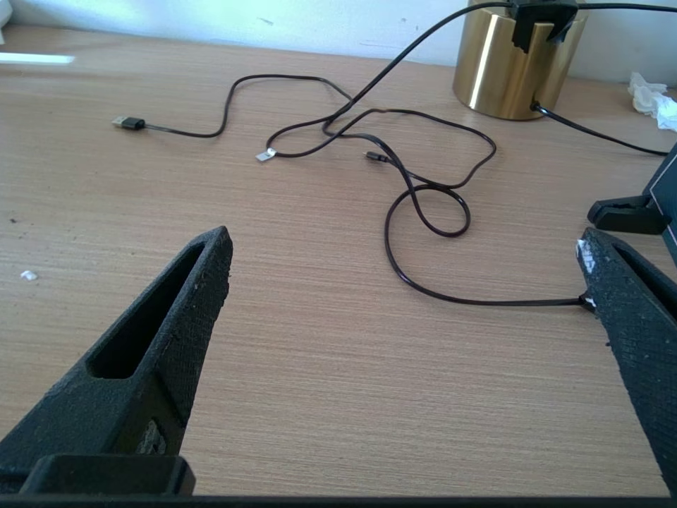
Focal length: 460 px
If I drew a straight line from the surface at (145, 93) to the surface at (21, 190), how long would it be? Measure in centimetres. Tell me briefly.
Estimated: 17.0 cm.
Looking at this photo, is the surface at (216, 456) or the surface at (169, 27) farther from where the picture was taken? Tell me briefly.
The surface at (169, 27), I'd say.
depth from camera for the surface at (361, 226)
Measure in centimetres. Tell me briefly.
Estimated at 38.6 cm.
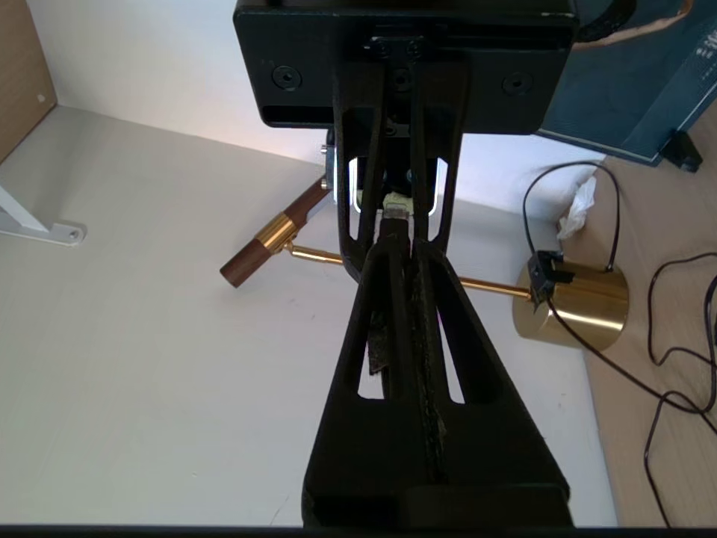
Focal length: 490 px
If I drew a straight line from the surface at (184, 263) to the surface at (181, 393), how long would it be? Measure in centimetres. Tell me briefly.
Estimated: 18.7 cm.
Looking at this photo, is the surface at (181, 393) or the surface at (184, 263) farther from where the picture was taken? Tell me briefly.
The surface at (184, 263), I'd say.
depth from camera for the surface at (73, 314)
Measure in centimetres. Tell me briefly.
Estimated at 59.4 cm.
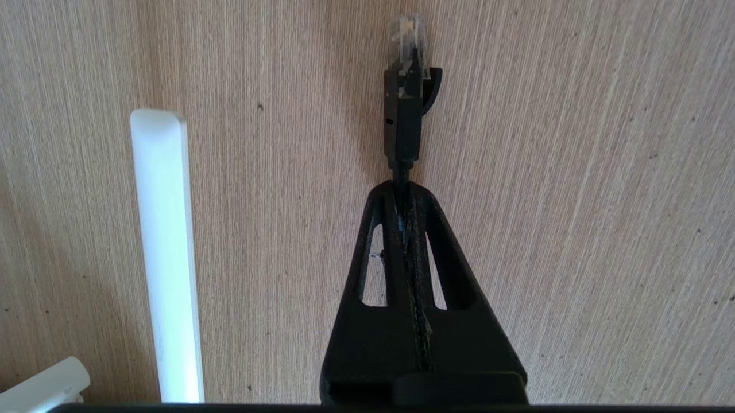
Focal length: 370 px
If I drew a straight line from the surface at (674, 149) to the surface at (666, 319), how long would it be? Measure in centimetres. Tell me briefly.
Estimated: 6.4 cm.
Looking at this photo, is the surface at (590, 37) or the surface at (412, 335) farther from where the picture was taken? Tell me briefly.
The surface at (590, 37), I'd say.
depth from camera for the surface at (666, 319)
Measure in centimetres. Tell me briefly.
Estimated at 13.5 cm.
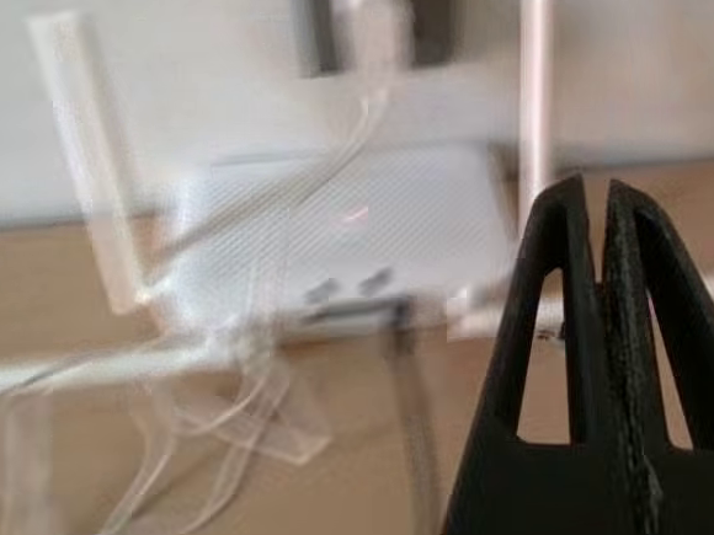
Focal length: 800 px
If I drew a straight line from the surface at (206, 320) to the surface at (42, 304), how long would it be? Measure in centimetres. Tell me briefly.
Estimated: 13.2 cm.
Looking at this photo, is the surface at (33, 487) or the surface at (42, 304) farther from where the picture was taken? Tell me briefly.
The surface at (42, 304), I'd say.
depth from camera for the surface at (206, 320)
Measure in centimetres. Tell me briefly.
Estimated at 47.8 cm.
